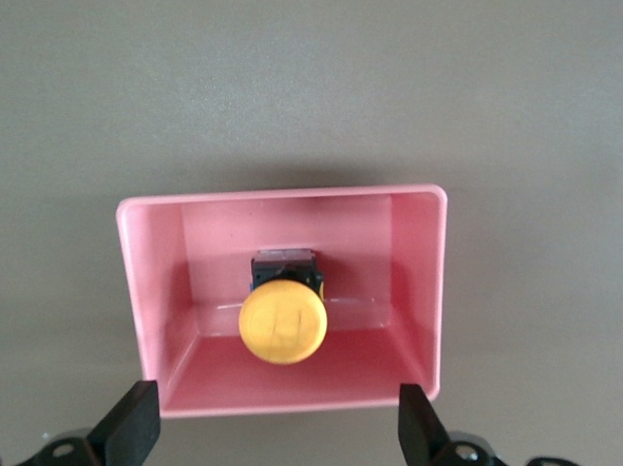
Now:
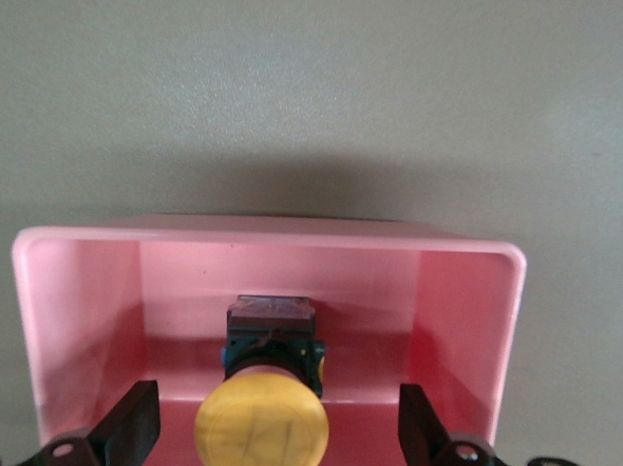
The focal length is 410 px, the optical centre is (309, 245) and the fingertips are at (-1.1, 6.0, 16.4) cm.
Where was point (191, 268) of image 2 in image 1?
[222, 232]
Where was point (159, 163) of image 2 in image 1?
[192, 157]
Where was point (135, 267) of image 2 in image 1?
[182, 235]
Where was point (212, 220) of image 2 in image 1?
[237, 192]
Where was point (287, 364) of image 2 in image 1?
[296, 281]
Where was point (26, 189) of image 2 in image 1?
[98, 185]
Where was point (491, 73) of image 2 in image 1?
[431, 69]
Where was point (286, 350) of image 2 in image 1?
[296, 276]
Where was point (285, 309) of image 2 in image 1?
[293, 255]
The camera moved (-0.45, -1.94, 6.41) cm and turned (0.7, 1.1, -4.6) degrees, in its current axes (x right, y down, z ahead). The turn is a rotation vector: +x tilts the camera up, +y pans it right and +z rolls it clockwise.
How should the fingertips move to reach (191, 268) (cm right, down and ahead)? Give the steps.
Match in image 1: (222, 232)
Lens distortion: small
With the camera's turn undone = (222, 232) rotated by (-0.7, -1.1, 4.6) degrees = (215, 230)
Parallax in y = 230 - 268 = -38 px
Pixels from centre = 230 - 245 = -15 px
Depth = (focal length * move down - pixels from centre * move ahead) / parallax = (410 * (-1.94) - (-15) * 6.41) / (-38) = (-795.4 - (-96.15)) / (-38) = -699.25 / (-38) = 18.4 cm
Right of the camera = (x - centre x) * depth / focal length = (191 - 309) * 18.4 / 410 = -5.3 cm
Down from the camera = (y - centre y) * depth / focal length = (268 - 245) * 18.4 / 410 = 1.0 cm
From the fingertips = (right, down, depth) - fingertips = (-5.3, 1.0, 18.4) - (-1.1, 6.0, 16.4) = (-4.2, -5.0, 2.0) cm
Would closing now pinch that exact spot? no
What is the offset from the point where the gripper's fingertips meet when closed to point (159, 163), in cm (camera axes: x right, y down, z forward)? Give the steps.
Match in image 1: (192, 157)
Lens distortion: small
With the camera's turn undone = (192, 157) rotated by (-0.7, -1.1, 4.6) degrees = (191, 152)
Parallax in x = 191 - 159 = 32 px
Pixels from centre = 191 - 309 = -118 px
Depth = (focal length * move right - pixels from centre * move ahead) / parallax = (410 * (-0.45) - (-118) * 6.41) / 32 = (-184.5 - (-756.38)) / 32 = 571.88 / 32 = 17.9 cm
Right of the camera = (x - centre x) * depth / focal length = (159 - 309) * 17.9 / 410 = -6.5 cm
Down from the camera = (y - centre y) * depth / focal length = (163 - 245) * 17.9 / 410 = -3.6 cm
From the fingertips = (right, down, depth) - fingertips = (-6.5, -3.6, 17.9) - (-1.1, 6.0, 16.4) = (-5.4, -9.6, 1.5) cm
Would closing now pinch that exact spot? no
